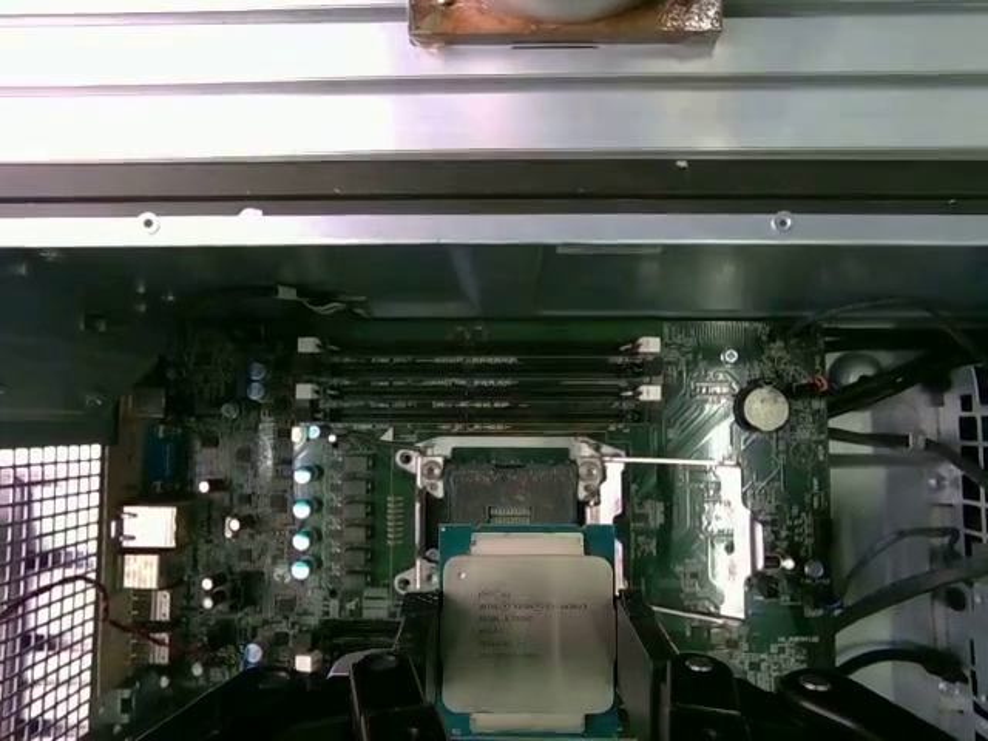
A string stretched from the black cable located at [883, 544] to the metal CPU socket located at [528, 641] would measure 21.9 cm.
